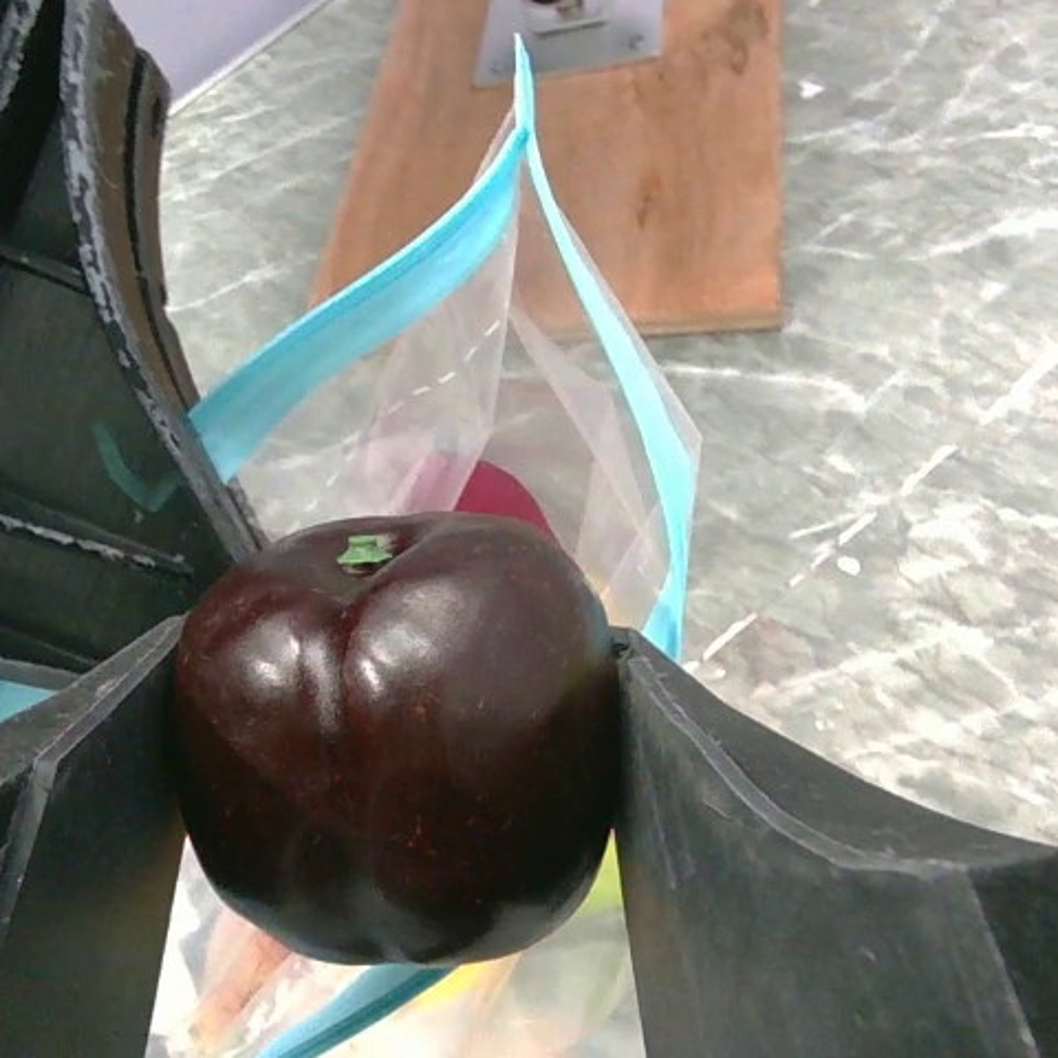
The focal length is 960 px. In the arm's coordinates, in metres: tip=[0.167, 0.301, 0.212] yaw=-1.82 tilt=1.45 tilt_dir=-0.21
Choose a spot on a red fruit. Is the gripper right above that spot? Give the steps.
Red fruit: pixel (393, 699)
Where the gripper would land: (403, 644)
Error right in the image ~ 0.010 m
Error up in the image ~ -0.021 m
Image right, in the arm's axes = (cos(yaw), sin(yaw)) = (cos(-1.82), sin(-1.82)) = (-0.247, -0.969)
Image up, in the arm's axes = (-sin(yaw), cos(yaw)) = (0.969, -0.247)
Move = error right * image right + error up * image up = 0.010 * (-0.247, -0.969) + (-0.021) * (0.969, -0.247) = (-0.023, -0.005) m
Target = tip + move = (0.167, 0.301) + (-0.023, -0.005) = (0.144, 0.296) m
Length of the move = sqrt((-0.023)**2 + (-0.005)**2) = 0.024 m
Lined up (within 0.02 m)? 0.024 >= 0.02, so no
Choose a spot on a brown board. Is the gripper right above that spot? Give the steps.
Brown board: pixel (660, 131)
Where the gripper would land: (403, 644)
Error right in the image ~ 0.057 m
Error up in the image ~ 0.345 m
Image right, in the arm's axes = (cos(yaw), sin(yaw)) = (cos(-1.82), sin(-1.82)) = (-0.247, -0.969)
Image up, in the arm's axes = (-sin(yaw), cos(yaw)) = (0.969, -0.247)
Move = error right * image right + error up * image up = 0.057 * (-0.247, -0.969) + 0.345 * (0.969, -0.247) = (0.320, -0.140) m
Target = tip + move = (0.167, 0.301) + (0.320, -0.140) = (0.487, 0.161) m
Length of the move = sqrt(0.320**2 + (-0.140)**2) = 0.349 m
Lined up (within 0.02 m)? 0.349 >= 0.02, so no
